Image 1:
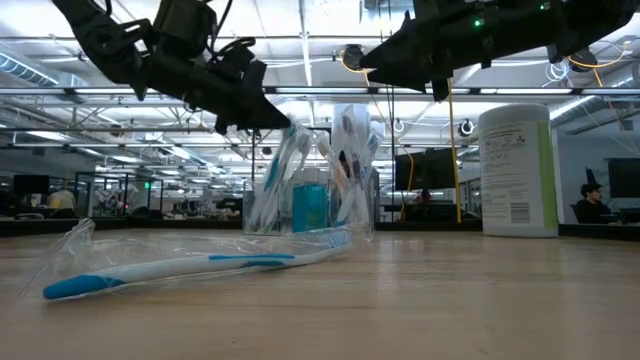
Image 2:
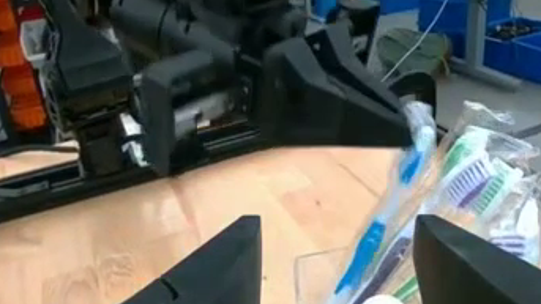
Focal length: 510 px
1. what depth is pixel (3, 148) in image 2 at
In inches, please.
98.7 in
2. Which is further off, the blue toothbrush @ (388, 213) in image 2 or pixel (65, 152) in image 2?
pixel (65, 152) in image 2
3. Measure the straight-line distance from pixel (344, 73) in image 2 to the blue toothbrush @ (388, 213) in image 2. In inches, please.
3.1 in
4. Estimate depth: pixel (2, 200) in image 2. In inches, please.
21.6 in
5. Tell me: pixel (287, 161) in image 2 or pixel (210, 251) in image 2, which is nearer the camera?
pixel (210, 251) in image 2
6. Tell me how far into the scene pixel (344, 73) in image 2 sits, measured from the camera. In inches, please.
10.6 in
